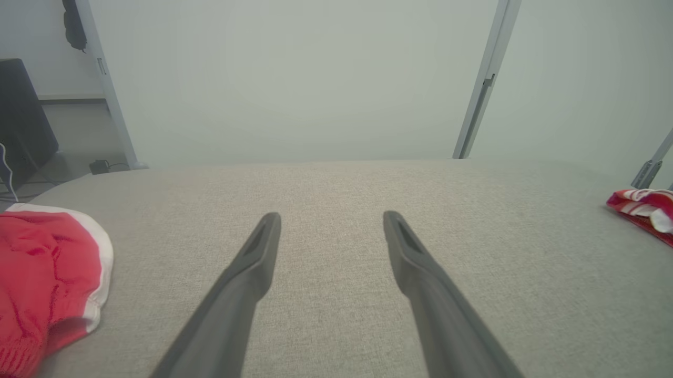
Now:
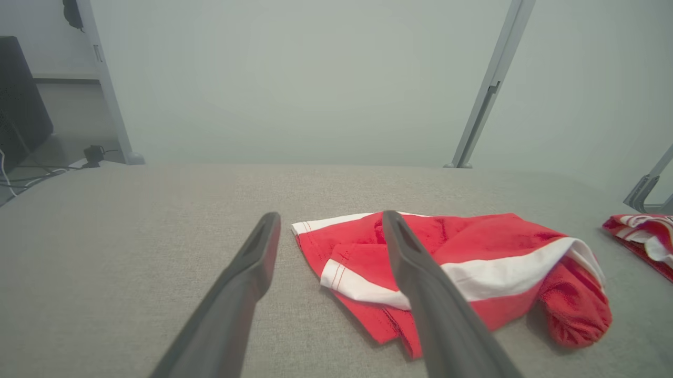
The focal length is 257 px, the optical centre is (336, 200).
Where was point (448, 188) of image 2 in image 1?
[450, 175]
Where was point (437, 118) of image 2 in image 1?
[435, 113]
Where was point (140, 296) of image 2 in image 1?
[152, 283]
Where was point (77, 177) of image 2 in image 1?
[84, 182]
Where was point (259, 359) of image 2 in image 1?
[271, 336]
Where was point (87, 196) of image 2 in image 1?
[97, 197]
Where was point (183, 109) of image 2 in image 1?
[186, 117]
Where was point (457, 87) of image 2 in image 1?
[453, 81]
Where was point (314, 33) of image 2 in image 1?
[309, 36]
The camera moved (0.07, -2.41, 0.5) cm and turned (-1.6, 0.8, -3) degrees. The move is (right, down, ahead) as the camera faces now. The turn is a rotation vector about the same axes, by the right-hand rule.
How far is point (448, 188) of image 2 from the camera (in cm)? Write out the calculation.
Same point in image 1: (450, 175)
Lens distortion: small
With the camera's turn undone = (450, 175) rotated by (1.6, -0.8, 3) degrees = (447, 174)
Shift in y = 174 − 188 = -14 px
Pixels from centre = 174 − 200 = -26 px
Depth = (focal length × move down − pixels from centre × move ahead) ÷ shift = (257 × (-2.41) − (-26) × 0.5) ÷ (-14) = (-619.37 − (-13)) ÷ (-14) = -606.37 ÷ (-14) = 43.3 cm
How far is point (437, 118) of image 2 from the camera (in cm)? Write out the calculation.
Same point in image 1: (435, 113)
Lens distortion: small
With the camera's turn undone = (435, 113) rotated by (1.6, -0.8, 3) degrees = (436, 111)
Shift in y = 111 − 118 = -7 px, too small to triangulate
Depth ≈ 76.8 cm
